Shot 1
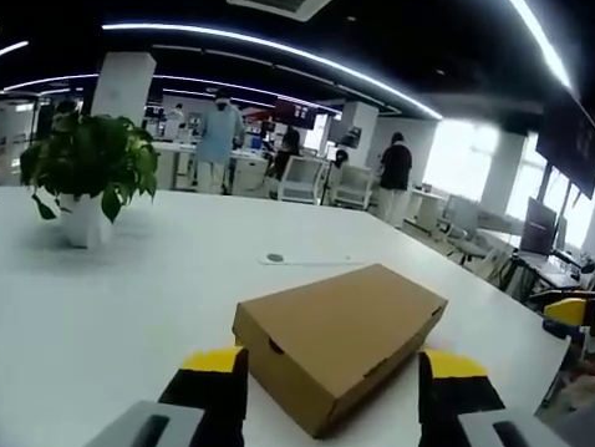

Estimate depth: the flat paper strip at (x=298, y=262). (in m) About 0.63 metres.
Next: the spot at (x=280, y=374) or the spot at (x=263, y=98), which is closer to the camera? Should be the spot at (x=280, y=374).
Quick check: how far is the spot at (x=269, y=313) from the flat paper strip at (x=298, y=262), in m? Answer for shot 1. Best guess: 0.35 metres.
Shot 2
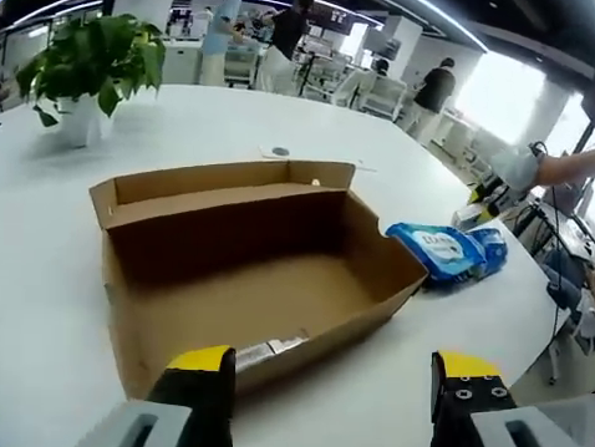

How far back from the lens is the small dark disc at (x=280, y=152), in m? It's about 0.57 metres away.
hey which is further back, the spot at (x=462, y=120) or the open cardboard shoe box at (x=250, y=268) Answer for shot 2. The spot at (x=462, y=120) is more distant.
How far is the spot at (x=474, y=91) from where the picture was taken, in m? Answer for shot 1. Around 2.83 metres.
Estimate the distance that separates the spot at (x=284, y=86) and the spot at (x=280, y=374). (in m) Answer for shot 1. The distance is about 6.30 metres.
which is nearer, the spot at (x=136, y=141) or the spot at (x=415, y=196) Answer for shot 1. the spot at (x=136, y=141)
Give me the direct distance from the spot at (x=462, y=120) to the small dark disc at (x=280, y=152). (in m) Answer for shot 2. ~4.53 metres
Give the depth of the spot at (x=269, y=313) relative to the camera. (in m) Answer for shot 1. I'd estimate 0.28 metres.
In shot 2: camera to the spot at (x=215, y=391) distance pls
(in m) Close to 0.07 metres.
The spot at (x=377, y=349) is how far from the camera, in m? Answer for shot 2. The spot at (x=377, y=349) sits about 0.26 metres away.
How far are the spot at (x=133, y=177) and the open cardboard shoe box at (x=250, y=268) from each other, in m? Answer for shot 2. About 0.21 metres.
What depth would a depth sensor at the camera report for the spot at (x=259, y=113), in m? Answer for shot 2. About 0.75 metres from the camera.
